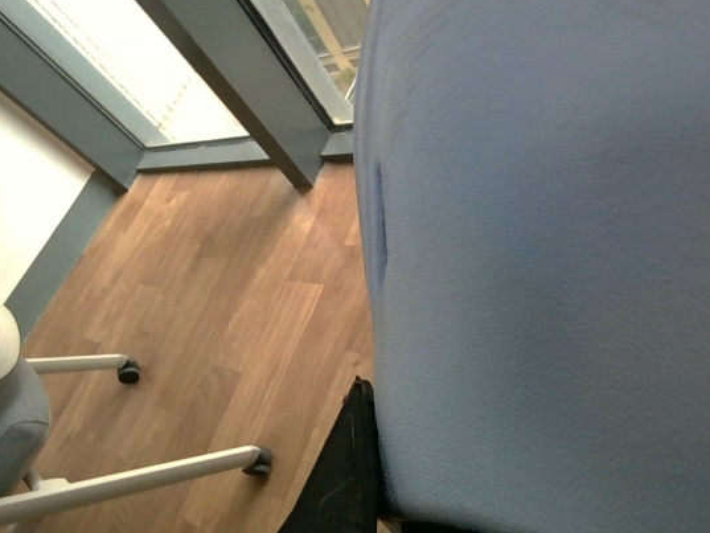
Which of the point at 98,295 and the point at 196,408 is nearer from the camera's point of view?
the point at 196,408

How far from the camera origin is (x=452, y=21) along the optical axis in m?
0.08

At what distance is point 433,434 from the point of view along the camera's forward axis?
0.229 feet

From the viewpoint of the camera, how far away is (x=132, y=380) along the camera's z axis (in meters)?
1.14

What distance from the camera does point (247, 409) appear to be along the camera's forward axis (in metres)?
0.95

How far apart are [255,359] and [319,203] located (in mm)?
390

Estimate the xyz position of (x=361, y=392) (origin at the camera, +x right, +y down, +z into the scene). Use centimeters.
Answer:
(0.1, 2.1, 8.7)

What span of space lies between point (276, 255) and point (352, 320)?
28.0 centimetres

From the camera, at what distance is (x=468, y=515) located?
6.2cm

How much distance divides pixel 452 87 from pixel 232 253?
1.20 metres

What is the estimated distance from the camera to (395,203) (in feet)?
0.26

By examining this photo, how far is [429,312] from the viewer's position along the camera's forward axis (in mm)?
73

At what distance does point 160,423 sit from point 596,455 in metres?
1.10

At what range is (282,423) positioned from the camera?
910 millimetres

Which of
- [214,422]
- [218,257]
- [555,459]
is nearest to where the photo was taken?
[555,459]

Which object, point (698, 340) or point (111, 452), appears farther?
point (111, 452)

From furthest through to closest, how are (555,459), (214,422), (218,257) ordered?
(218,257)
(214,422)
(555,459)

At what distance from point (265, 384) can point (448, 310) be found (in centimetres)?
93.6

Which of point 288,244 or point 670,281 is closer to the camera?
point 670,281

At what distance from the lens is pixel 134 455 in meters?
1.02

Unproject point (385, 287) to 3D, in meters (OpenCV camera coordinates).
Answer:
(0.005, 0.003, 0.082)

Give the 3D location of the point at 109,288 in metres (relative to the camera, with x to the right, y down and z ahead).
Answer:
(-0.670, 0.061, 1.404)

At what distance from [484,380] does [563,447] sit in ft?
0.04
